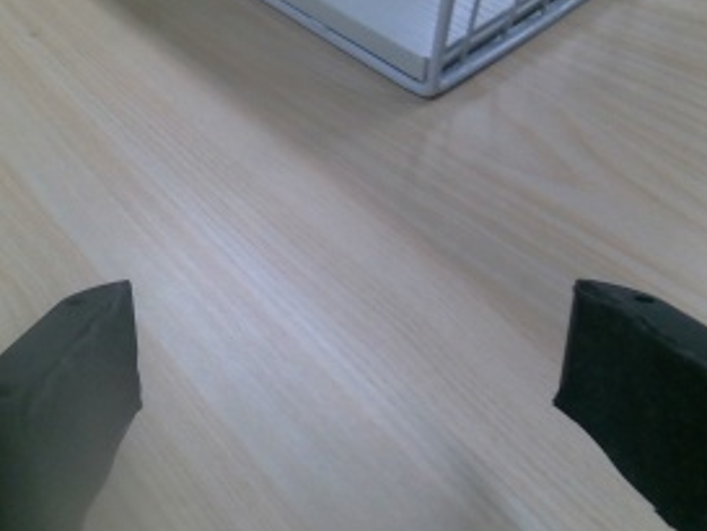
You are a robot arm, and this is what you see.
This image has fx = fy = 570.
What distance separates the point at (519,283) from the camera?
A) 16.3 centimeters
B) 35.0 centimeters
=> A
Taking 20 centimeters as the threshold, is the point at (475,395) beyond it from the camera?
A) Yes
B) No
=> B
From where this photo was taken, how far away is the point at (213,133)?
A) 154.5 centimeters
B) 38.9 centimeters
C) 19.5 centimeters
D) 77.5 centimeters
=> C
How far is the point at (519,283) located from the point at (389,76)?
A) 14.6 centimeters
B) 9.6 centimeters
=> B
Tell me how far into the scene the point at (169,128) sits, measured from the camera.
A) 4.7 centimeters
B) 40.1 centimeters
C) 19.6 centimeters
D) 9.6 centimeters
=> C
The point at (389,76) — depth?
A) 51.4 centimeters
B) 21.2 centimeters
C) 33.0 centimeters
D) 80.0 centimeters
=> B
Taking 44 centimeters as the threshold, is the point at (29,128) beyond it from the camera?
A) No
B) Yes
=> A
